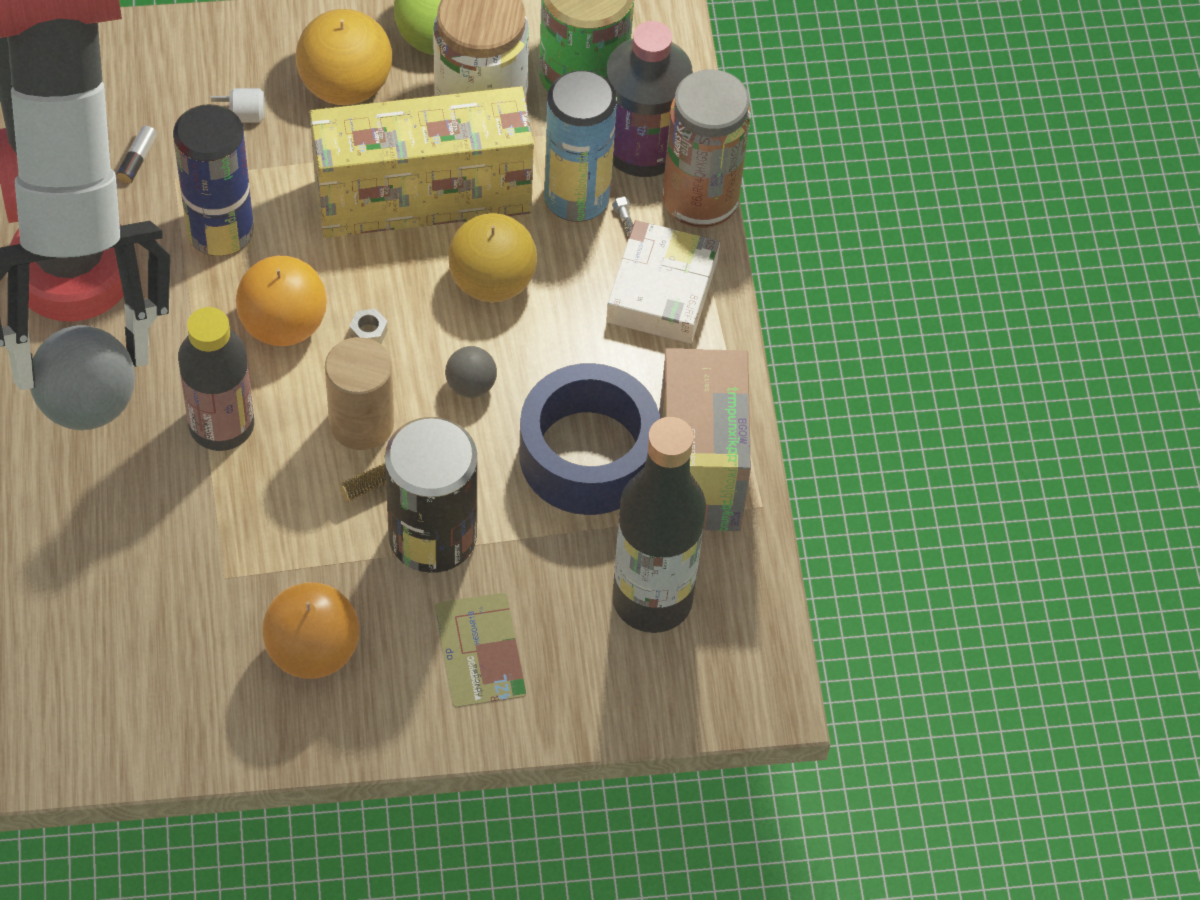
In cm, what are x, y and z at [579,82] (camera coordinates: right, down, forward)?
(-1.6, -28.1, 226.3)

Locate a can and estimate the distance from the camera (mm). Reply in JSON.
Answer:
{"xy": [579, 145], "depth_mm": 2268}

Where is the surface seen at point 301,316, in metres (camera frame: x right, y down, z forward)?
(-0.227, -0.101, 2.246)

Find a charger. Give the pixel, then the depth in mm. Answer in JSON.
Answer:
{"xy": [245, 103], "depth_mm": 2376}

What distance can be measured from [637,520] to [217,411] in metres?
0.347

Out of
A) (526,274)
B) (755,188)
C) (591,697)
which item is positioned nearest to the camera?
(591,697)

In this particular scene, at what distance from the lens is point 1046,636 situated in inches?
117.70

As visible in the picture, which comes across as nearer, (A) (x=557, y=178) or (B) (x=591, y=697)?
(B) (x=591, y=697)

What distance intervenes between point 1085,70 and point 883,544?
2.212 feet

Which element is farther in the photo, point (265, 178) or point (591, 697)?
point (265, 178)

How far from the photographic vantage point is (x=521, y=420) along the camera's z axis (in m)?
2.207

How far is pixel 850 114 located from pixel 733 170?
41.16 inches

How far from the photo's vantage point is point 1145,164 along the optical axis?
329.9 cm

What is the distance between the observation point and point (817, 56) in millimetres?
3359

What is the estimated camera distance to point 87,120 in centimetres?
179.1

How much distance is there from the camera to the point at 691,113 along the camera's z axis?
2.250 metres

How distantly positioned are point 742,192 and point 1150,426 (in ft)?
1.690

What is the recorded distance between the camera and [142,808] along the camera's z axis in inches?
82.56

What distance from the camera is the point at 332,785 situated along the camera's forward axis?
2.103m
